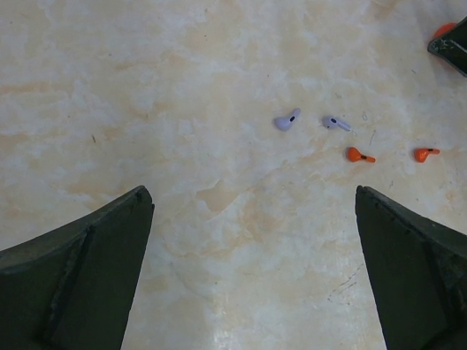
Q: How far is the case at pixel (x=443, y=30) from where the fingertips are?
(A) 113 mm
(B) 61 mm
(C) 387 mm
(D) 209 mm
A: C
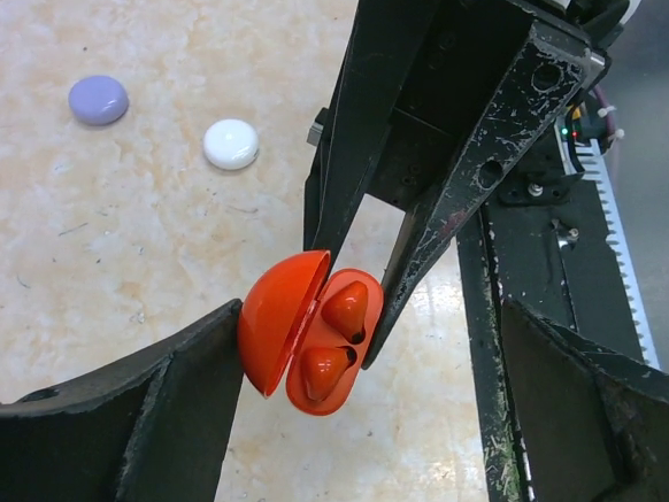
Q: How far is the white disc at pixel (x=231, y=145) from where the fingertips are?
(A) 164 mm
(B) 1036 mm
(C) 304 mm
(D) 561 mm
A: C
